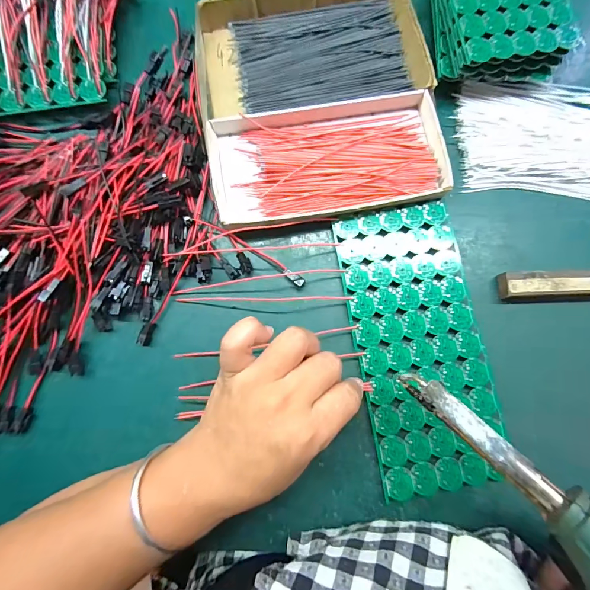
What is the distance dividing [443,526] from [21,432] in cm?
30.0

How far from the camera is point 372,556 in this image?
19.4 cm

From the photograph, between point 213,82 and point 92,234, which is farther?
point 213,82

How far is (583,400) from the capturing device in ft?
1.131

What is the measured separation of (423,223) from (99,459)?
0.304 meters

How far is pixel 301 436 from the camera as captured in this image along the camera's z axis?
0.199 metres

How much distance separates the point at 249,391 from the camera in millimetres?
213

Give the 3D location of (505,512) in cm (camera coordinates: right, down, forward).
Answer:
(15.4, 15.8, 25.0)

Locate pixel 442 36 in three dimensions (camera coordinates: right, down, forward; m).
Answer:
(0.127, -0.220, 0.288)

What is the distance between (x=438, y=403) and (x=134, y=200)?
10.15 inches

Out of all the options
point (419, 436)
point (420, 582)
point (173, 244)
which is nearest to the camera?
point (420, 582)

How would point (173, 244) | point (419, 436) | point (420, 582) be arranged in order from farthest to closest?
point (173, 244), point (419, 436), point (420, 582)

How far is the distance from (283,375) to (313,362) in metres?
0.020

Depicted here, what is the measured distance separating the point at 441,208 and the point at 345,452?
0.209 m

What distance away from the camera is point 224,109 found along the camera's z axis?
1.022 ft

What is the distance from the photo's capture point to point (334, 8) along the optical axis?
31.1 centimetres

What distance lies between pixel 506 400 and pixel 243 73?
43.7 cm

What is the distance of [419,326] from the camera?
10.74 inches

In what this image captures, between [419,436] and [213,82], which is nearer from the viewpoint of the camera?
[419,436]

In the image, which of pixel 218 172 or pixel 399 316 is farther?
pixel 218 172

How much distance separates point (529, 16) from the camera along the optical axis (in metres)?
0.265

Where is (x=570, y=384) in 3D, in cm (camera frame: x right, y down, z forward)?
(29.2, 9.4, 35.4)

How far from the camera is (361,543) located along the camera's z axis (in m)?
0.205
